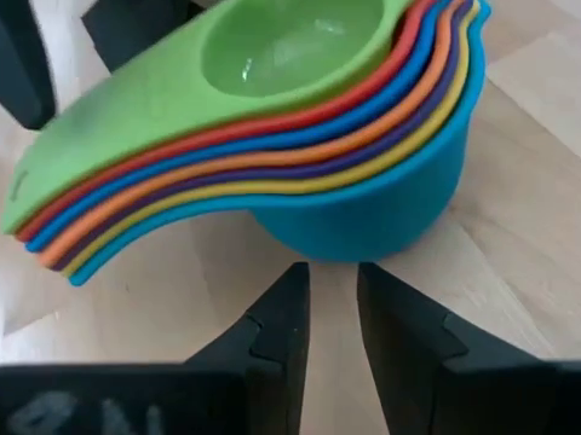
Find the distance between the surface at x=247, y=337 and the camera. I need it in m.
0.064 meters

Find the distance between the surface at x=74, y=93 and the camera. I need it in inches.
10.0 inches

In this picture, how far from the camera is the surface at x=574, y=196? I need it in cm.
12.5 centimeters

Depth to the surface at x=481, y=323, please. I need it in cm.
11.5 centimeters

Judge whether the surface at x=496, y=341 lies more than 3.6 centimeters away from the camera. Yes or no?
Yes

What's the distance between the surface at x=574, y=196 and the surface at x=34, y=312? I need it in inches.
8.4 inches

